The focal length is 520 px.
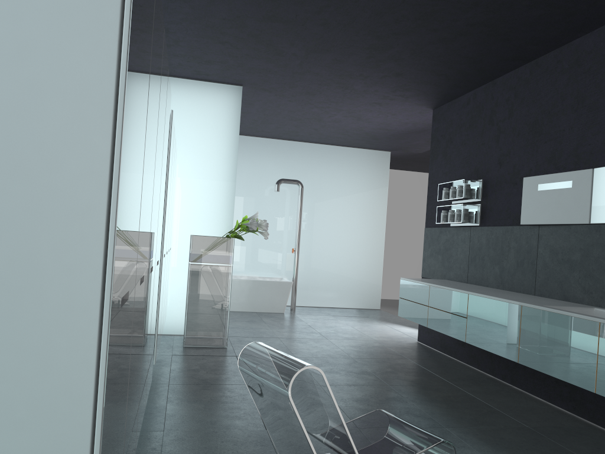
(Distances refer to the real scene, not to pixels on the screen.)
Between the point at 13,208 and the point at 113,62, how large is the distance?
45 centimetres

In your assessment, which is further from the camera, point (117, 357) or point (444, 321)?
point (444, 321)

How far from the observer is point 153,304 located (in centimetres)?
348

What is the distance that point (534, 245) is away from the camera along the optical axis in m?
5.82

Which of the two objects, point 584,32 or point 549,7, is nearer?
point 549,7

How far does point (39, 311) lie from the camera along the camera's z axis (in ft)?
4.35

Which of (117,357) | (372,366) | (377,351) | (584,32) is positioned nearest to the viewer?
(117,357)

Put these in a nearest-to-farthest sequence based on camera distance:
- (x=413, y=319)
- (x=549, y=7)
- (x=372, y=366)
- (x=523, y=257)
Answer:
(x=549, y=7)
(x=523, y=257)
(x=372, y=366)
(x=413, y=319)

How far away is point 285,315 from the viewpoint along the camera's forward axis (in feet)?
34.4

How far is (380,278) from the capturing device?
1247cm

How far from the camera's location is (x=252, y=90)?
26.6 feet

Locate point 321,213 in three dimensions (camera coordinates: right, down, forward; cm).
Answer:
(44, -57, 1213)

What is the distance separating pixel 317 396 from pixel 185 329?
4339 millimetres

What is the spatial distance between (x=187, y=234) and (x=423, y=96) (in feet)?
13.3

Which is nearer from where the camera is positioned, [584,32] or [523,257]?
[584,32]

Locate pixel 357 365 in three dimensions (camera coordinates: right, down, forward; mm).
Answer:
(685, 1594, 6568)

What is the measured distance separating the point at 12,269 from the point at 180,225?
21.3 ft

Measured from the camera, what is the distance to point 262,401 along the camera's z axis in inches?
122

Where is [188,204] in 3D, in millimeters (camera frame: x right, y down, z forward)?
(-1687, -504, 7728)

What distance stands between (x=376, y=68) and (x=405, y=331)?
4799mm

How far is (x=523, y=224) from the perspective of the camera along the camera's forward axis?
5.87 meters

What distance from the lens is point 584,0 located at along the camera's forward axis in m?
4.59

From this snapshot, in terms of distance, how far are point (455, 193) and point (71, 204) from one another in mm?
6611
